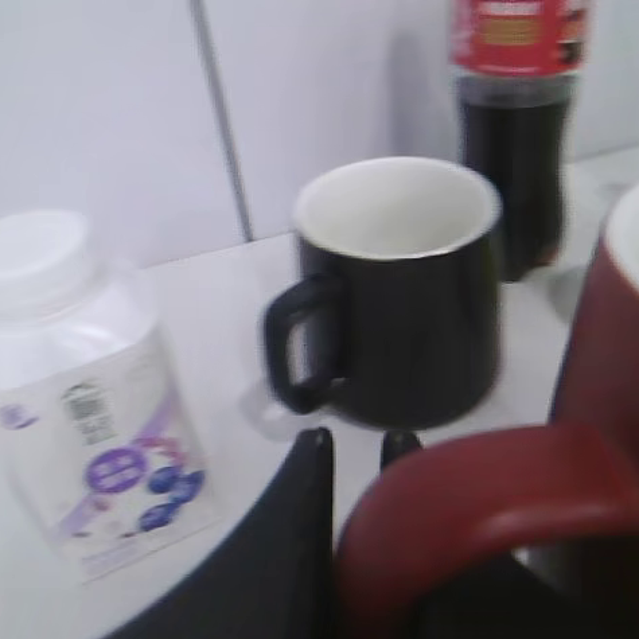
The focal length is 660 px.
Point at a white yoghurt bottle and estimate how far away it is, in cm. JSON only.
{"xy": [77, 390], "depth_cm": 19.2}
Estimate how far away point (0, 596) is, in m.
0.233
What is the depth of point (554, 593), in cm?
7.1
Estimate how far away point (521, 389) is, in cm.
29.4
